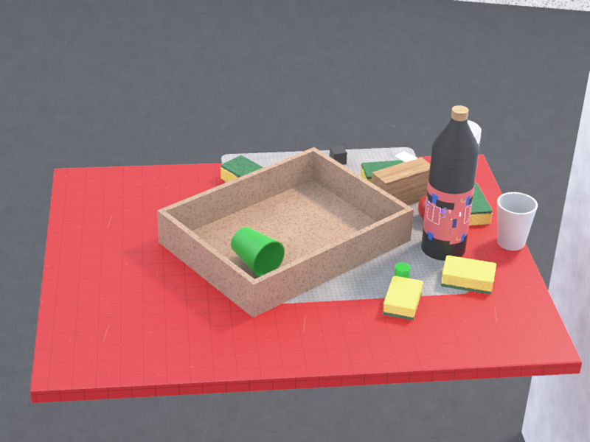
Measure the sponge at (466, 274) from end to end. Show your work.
Physical size ≈ 9.4 cm
Opposite edges: (443, 270), (494, 279)
Size in pixels = √((494 − 443)² + (279 − 270)²) = 52 px
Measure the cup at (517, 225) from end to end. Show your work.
Physical size ≈ 11.4 cm
Opposite edges: (517, 192), (517, 250)
Size in pixels = 250 − 192 = 58 px
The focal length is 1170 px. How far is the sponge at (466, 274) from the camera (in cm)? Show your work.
Depth = focal length × physical size / size in pixels = 1170 × 9.4 / 52 = 211.5 cm
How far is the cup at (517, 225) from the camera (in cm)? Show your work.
Depth = focal length × physical size / size in pixels = 1170 × 11.4 / 58 = 230.0 cm
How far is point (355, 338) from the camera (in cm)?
208.5
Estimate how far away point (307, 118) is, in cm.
455.7
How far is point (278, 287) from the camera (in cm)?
213.3
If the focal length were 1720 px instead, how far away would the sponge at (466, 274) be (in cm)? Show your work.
Depth = focal length × physical size / size in pixels = 1720 × 9.4 / 52 = 310.9 cm
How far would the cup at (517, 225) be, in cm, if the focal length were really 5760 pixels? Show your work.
Depth = focal length × physical size / size in pixels = 5760 × 11.4 / 58 = 1132.1 cm
